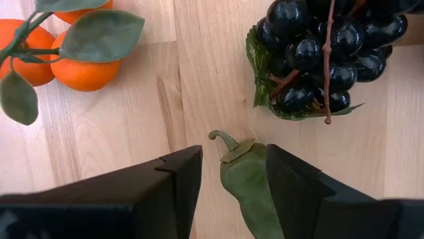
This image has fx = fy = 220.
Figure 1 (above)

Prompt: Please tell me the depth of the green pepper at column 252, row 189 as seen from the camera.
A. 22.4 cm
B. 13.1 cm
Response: B

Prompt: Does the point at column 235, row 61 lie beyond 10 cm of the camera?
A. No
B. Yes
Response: B

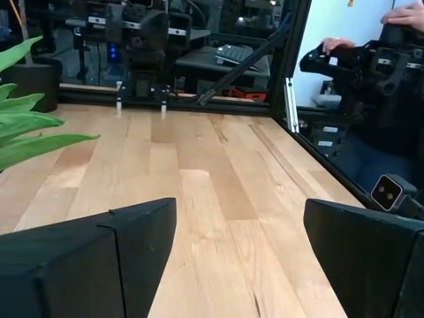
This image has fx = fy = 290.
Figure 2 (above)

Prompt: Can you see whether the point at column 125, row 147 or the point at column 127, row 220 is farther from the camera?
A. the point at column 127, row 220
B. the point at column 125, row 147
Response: B

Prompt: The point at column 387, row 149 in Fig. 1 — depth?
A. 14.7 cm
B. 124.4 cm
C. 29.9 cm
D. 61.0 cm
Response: A

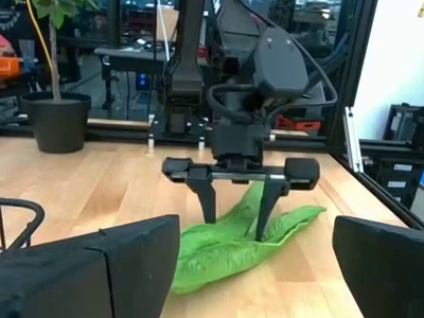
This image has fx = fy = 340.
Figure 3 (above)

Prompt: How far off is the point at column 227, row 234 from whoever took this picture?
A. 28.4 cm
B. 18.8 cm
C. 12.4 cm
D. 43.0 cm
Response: D

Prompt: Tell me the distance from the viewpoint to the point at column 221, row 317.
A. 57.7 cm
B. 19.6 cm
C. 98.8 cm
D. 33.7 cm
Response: D

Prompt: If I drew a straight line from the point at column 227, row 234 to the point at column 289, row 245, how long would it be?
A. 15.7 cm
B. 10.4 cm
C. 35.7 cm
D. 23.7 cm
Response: B

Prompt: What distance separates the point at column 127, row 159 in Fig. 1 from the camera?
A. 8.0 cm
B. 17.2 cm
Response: B

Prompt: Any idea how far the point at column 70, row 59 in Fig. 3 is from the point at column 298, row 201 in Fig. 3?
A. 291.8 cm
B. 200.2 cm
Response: A

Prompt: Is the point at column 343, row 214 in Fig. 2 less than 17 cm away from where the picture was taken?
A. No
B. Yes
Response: B

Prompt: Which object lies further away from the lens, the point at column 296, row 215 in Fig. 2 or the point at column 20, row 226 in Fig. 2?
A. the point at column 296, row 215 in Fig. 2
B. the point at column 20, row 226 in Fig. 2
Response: A

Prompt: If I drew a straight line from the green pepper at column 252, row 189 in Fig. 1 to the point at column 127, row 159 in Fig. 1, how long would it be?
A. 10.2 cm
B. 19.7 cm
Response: A

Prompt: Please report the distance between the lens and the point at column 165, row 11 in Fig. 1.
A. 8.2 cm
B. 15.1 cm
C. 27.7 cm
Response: B

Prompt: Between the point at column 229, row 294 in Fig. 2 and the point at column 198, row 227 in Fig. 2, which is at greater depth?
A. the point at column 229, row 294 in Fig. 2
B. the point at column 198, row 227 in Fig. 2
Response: B

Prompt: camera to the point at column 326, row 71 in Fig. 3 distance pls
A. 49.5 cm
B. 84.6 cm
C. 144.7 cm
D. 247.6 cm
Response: B

